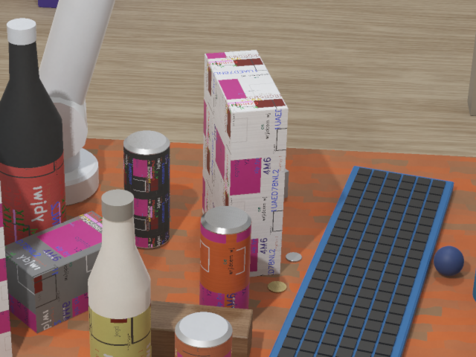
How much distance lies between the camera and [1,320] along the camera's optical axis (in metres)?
1.41

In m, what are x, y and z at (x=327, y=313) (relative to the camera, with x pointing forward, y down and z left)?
(1.505, 0.146, -0.097)

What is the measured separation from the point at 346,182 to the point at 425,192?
100 mm

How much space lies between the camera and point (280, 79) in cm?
400.0

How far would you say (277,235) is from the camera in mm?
1570

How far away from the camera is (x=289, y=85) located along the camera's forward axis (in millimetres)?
3968

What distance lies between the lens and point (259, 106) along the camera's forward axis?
1491mm

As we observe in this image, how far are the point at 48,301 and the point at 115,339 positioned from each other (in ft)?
0.56

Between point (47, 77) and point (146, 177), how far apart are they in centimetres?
18.3

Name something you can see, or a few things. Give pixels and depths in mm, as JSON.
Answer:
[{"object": "coin", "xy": [293, 256], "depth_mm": 1626}, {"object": "can", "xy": [148, 186], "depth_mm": 1588}]

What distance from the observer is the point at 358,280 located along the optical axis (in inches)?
61.49

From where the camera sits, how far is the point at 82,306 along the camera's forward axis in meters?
1.52

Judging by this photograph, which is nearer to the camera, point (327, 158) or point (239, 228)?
point (239, 228)

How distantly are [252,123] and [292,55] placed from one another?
8.784 feet

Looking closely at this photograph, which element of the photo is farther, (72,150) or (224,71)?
(72,150)

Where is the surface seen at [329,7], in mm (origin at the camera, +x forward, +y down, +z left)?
(4464, -547, -294)

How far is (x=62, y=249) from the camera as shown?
149.8 cm

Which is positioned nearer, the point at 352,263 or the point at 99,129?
the point at 352,263
